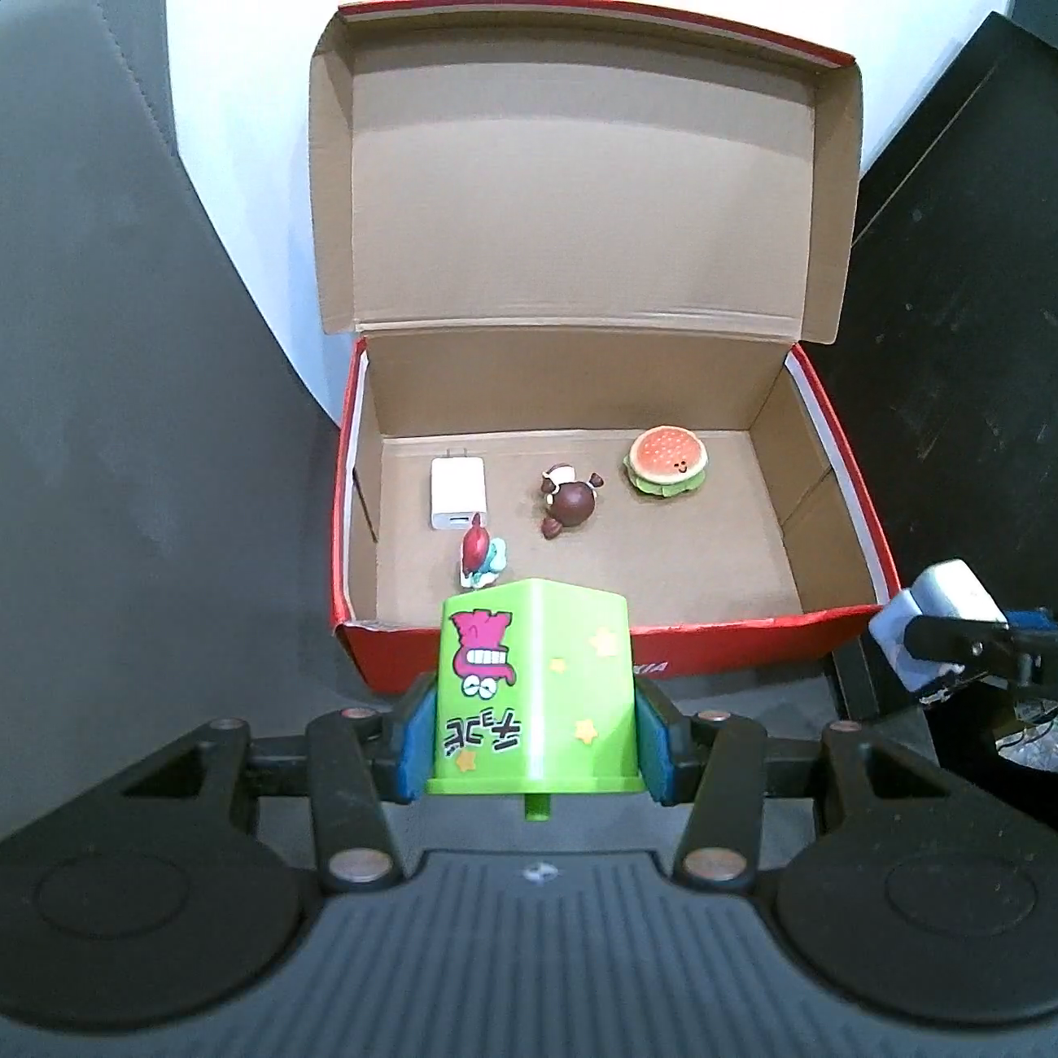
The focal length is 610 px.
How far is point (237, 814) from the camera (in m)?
0.070
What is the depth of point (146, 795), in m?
0.071
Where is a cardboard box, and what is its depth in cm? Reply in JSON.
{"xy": [583, 222], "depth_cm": 34.9}
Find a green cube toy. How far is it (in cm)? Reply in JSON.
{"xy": [533, 674], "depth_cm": 12.6}
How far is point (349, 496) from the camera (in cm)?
32.0
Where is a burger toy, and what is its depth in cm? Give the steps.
Pixel: (668, 456)
Endpoints: (657, 427), (674, 495)
Apparent size = sqrt((674 - 657)^2 + (495 - 427)^2) = 70 px
Physical size ≈ 5.2 cm
Distance = focal length * physical size / apparent size = 610 * 5.2 / 70 = 45.3 cm
